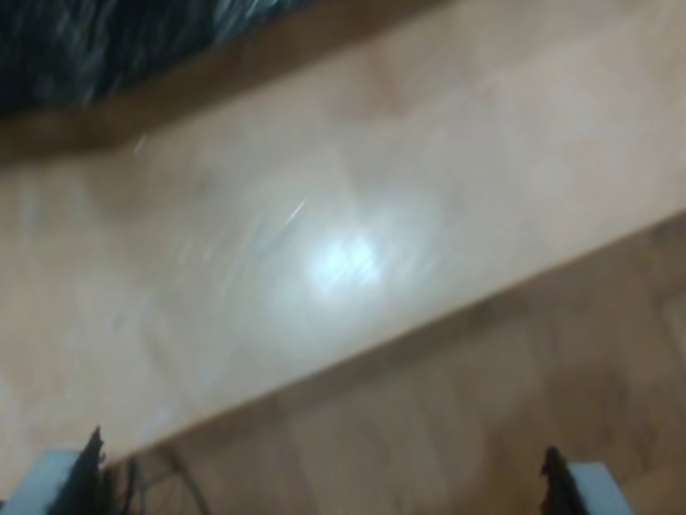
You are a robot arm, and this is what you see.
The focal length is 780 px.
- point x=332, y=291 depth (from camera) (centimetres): 38.6
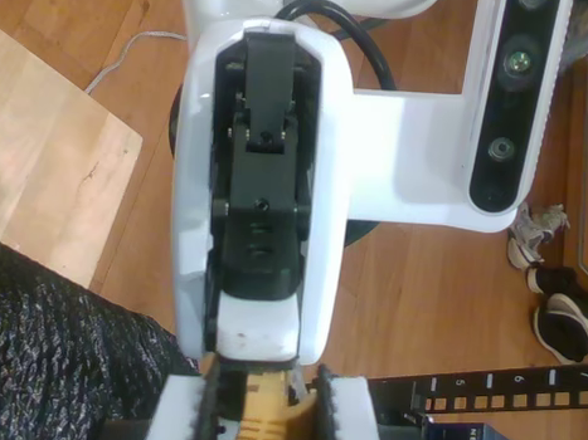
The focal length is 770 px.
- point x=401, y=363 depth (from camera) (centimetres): 245.5
